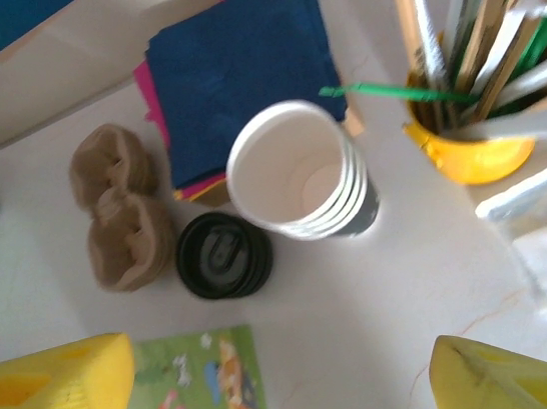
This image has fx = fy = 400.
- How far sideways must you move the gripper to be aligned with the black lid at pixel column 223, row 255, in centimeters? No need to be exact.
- About 6 cm left.
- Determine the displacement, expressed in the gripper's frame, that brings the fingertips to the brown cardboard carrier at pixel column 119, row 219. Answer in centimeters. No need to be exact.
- You'd move 20 cm left, 15 cm down and 35 cm forward.
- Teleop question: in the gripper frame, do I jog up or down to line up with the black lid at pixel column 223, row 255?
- For pointing at the black lid at pixel column 223, row 255, the required vertical shift in the gripper's own frame is down.
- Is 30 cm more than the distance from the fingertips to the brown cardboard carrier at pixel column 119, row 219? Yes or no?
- No
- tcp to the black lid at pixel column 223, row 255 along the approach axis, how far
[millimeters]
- Approximately 275 mm.
